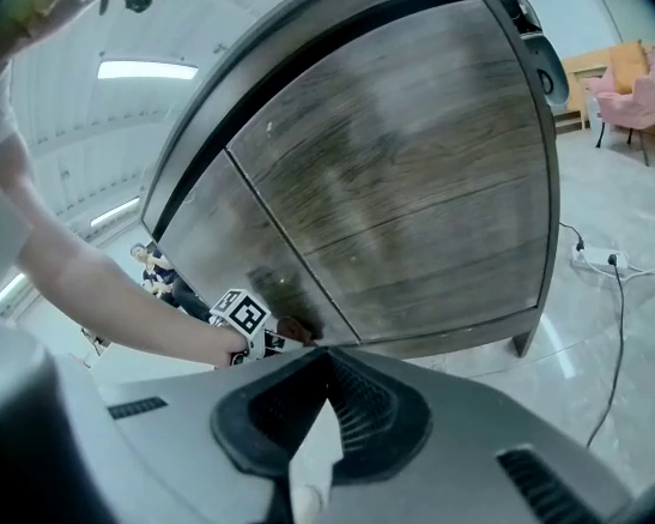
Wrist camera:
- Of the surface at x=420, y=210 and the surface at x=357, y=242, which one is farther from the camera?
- the surface at x=357, y=242
